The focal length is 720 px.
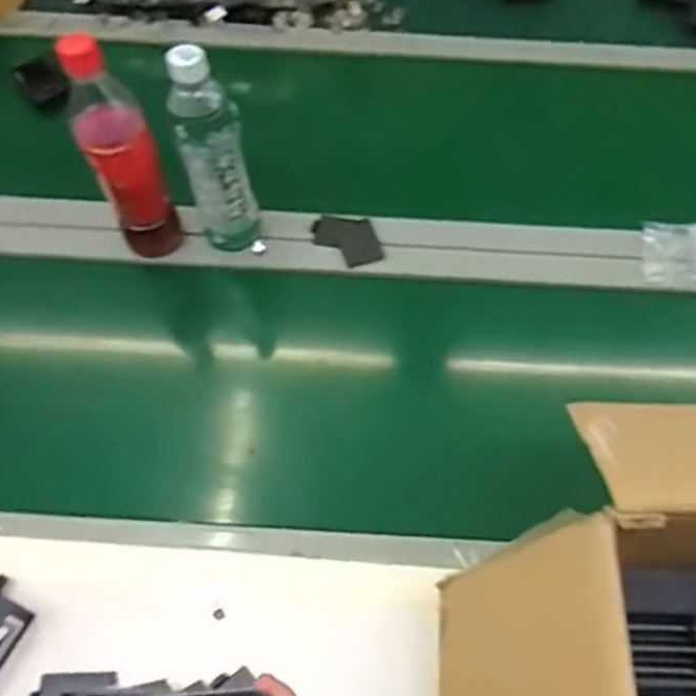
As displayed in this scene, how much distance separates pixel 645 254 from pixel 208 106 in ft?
1.58

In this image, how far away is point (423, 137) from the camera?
1253 millimetres

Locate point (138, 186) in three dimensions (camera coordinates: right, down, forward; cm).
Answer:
(-21.9, -16.7, 81.8)

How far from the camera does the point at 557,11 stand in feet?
3.74

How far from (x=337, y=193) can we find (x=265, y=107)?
21.7 centimetres

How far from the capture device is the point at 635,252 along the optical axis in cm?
80.4

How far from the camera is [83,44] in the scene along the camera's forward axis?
26.56 inches

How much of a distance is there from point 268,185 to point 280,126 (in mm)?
128

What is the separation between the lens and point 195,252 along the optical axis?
2.811 ft

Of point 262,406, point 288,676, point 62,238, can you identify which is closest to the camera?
point 288,676

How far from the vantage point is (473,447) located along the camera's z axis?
2.07 meters

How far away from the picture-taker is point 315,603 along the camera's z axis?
633 millimetres

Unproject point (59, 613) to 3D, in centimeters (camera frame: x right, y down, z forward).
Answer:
(-24.9, 23.2, 63.1)

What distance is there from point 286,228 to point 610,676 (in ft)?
2.06

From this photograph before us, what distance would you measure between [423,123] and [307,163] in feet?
0.75

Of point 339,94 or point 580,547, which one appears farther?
point 339,94

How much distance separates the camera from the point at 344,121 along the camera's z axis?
127.9cm

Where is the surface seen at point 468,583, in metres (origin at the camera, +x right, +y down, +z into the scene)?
(0.084, 0.163, 0.480)

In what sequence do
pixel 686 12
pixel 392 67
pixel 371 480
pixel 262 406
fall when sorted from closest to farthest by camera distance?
1. pixel 686 12
2. pixel 392 67
3. pixel 371 480
4. pixel 262 406

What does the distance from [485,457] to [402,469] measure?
10.68 inches

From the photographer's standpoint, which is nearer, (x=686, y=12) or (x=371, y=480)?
(x=686, y=12)

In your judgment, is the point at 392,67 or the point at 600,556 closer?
the point at 600,556

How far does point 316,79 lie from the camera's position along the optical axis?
1.21 metres
